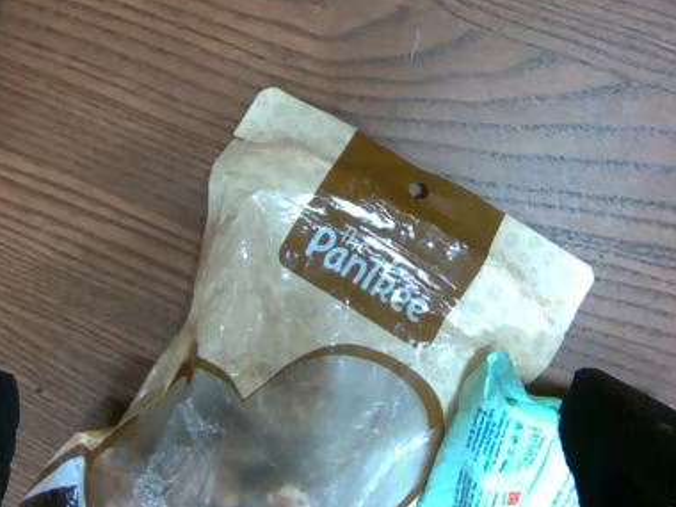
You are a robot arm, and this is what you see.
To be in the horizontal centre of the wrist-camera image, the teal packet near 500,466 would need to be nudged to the left.
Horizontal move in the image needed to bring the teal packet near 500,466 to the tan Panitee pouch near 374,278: left.
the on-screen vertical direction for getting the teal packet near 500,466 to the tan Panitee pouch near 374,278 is up
